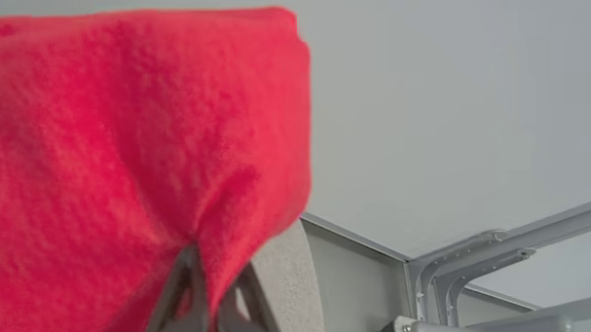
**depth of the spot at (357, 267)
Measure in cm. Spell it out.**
Eighty-six centimetres

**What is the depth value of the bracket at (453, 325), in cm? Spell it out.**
Eighty-four centimetres

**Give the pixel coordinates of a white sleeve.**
Not visible

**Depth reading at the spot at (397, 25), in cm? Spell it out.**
Fifty-two centimetres

